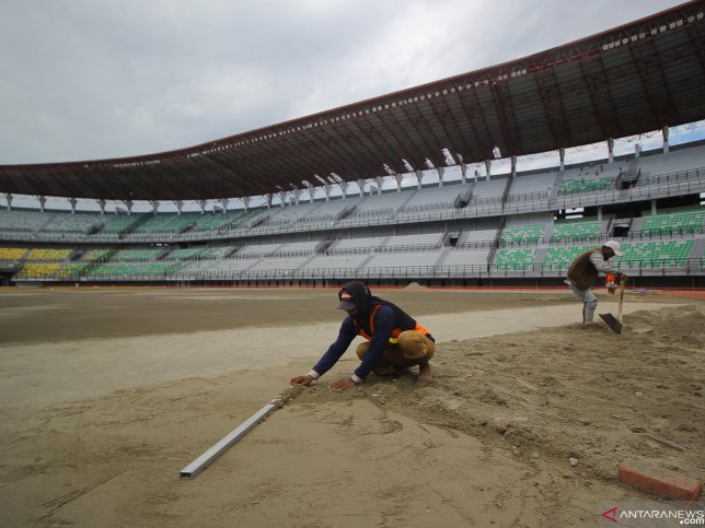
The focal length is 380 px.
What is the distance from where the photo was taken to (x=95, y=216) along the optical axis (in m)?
70.5

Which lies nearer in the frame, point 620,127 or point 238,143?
point 620,127

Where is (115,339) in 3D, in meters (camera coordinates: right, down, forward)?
(-5.03, 1.60, 8.11)

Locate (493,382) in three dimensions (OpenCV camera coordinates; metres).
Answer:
(1.58, 1.32, 4.17)

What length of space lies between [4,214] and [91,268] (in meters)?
19.0

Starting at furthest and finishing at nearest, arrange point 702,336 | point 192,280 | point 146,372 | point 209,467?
1. point 192,280
2. point 702,336
3. point 146,372
4. point 209,467

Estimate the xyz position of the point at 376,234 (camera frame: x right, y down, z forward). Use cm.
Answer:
(326, -406, 5134)

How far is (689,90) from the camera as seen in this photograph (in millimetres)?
31023

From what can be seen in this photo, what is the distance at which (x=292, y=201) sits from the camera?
2594 inches

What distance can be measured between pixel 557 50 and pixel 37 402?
36.8 metres

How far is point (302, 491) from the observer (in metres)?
2.19

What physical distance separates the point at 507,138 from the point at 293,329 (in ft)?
126

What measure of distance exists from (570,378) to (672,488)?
2.45 metres

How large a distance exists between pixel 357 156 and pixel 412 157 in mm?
6974

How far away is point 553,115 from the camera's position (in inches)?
1407

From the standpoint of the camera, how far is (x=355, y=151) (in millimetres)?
46875

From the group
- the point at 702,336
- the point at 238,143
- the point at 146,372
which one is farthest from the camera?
the point at 238,143

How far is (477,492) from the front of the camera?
7.07 feet

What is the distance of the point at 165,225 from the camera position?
226 feet

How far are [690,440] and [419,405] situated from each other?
205 centimetres

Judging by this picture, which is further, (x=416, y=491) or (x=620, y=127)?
(x=620, y=127)

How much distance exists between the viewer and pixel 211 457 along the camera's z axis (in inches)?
99.4

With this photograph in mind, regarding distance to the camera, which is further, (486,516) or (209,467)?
(209,467)
